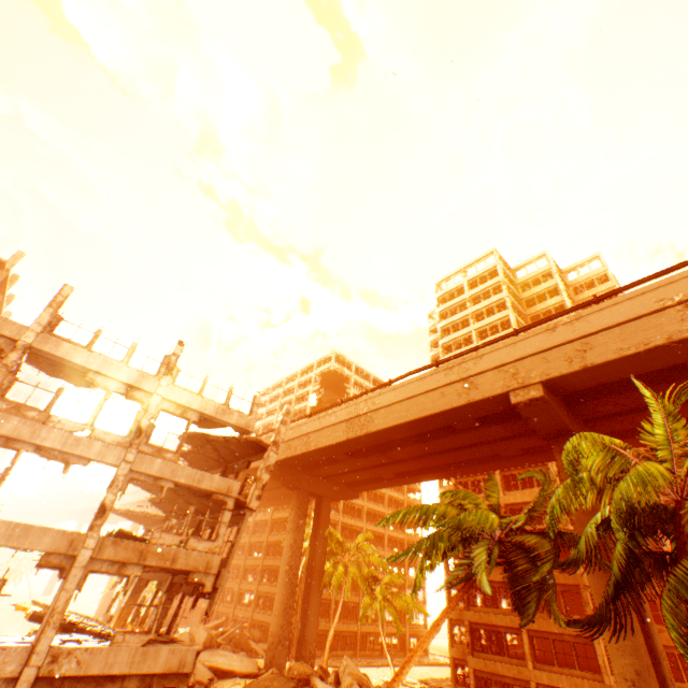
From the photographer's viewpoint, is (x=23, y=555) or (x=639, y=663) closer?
(x=639, y=663)

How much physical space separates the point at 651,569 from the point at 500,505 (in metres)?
25.9

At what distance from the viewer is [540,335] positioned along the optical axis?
18.2 meters

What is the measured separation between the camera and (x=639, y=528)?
9688mm

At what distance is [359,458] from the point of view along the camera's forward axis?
29.3 m

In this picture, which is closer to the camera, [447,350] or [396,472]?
[396,472]

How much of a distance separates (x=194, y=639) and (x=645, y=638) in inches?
1145

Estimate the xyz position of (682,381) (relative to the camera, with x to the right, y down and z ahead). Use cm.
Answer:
(1600, 176, 1628)

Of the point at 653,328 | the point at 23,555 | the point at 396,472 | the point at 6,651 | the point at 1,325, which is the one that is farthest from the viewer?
the point at 23,555

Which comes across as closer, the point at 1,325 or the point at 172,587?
the point at 1,325

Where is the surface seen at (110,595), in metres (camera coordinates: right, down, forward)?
(-37.28, 40.02, 54.84)

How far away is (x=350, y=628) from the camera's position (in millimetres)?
44094

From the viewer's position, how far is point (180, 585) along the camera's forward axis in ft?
55.9

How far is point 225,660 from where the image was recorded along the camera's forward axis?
990 inches

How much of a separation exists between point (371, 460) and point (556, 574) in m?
16.5

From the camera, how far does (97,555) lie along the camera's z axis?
12031 mm

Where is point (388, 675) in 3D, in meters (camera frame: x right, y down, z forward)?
(4.51, 33.53, 34.78)

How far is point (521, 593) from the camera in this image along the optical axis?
11.4m

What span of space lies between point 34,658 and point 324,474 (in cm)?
2524

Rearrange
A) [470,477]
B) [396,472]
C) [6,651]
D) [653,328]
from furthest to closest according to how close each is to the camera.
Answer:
[470,477] > [396,472] > [653,328] > [6,651]

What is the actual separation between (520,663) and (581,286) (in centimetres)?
4451

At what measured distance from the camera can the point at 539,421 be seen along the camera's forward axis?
60.5 feet

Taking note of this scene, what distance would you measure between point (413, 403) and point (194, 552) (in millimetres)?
14461
